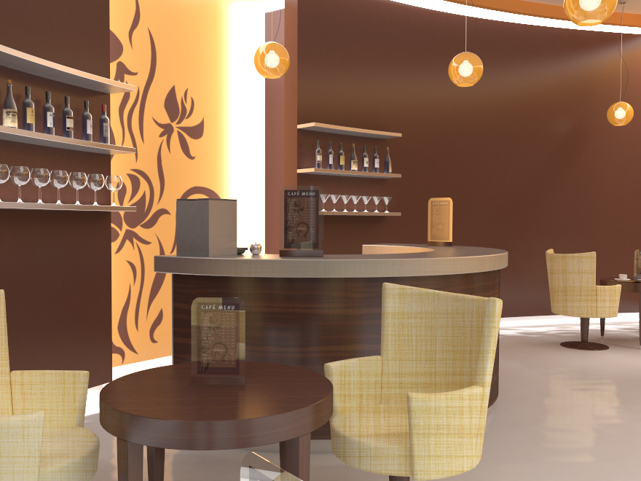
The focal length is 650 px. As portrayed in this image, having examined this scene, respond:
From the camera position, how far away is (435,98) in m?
7.69

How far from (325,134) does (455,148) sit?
1905mm

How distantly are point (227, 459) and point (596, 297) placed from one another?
4476 millimetres

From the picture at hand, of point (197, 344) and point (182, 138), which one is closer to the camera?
point (197, 344)

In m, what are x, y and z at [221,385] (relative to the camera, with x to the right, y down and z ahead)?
(-0.38, 0.55, 2.45)

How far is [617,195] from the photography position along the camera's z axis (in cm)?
864

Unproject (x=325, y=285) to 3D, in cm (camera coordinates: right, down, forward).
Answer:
(3, 25, 358)

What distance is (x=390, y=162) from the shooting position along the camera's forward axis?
23.5 feet

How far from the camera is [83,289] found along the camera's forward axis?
179 inches

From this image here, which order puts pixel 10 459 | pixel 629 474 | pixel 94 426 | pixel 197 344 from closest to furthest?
1. pixel 10 459
2. pixel 197 344
3. pixel 629 474
4. pixel 94 426

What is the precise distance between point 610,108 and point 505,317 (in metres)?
2.86

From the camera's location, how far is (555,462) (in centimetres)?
353

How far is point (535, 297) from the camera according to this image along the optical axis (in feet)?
27.4

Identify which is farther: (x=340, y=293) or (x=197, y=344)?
(x=340, y=293)

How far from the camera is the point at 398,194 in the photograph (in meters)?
7.44

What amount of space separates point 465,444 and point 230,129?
5.02m

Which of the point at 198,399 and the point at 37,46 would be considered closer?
the point at 198,399

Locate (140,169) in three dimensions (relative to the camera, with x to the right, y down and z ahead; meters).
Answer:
(-1.65, -0.65, 5.92)

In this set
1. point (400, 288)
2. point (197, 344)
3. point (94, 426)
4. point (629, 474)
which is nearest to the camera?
point (197, 344)

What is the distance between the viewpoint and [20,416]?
2.07m

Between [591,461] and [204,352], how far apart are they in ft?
7.70

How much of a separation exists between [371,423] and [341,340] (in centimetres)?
92

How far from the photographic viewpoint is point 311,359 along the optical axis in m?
3.59
